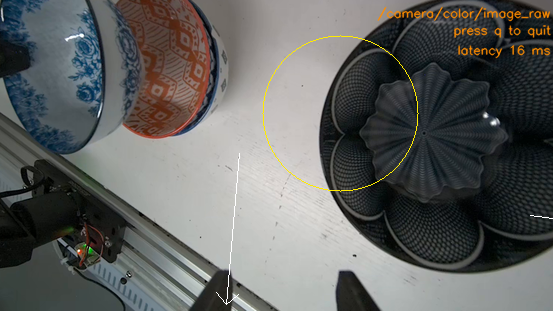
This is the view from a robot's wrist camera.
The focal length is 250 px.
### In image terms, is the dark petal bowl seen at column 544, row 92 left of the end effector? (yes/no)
No.

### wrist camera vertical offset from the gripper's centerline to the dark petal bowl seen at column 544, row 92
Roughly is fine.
57 mm up.

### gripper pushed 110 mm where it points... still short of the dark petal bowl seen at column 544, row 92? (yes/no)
No.

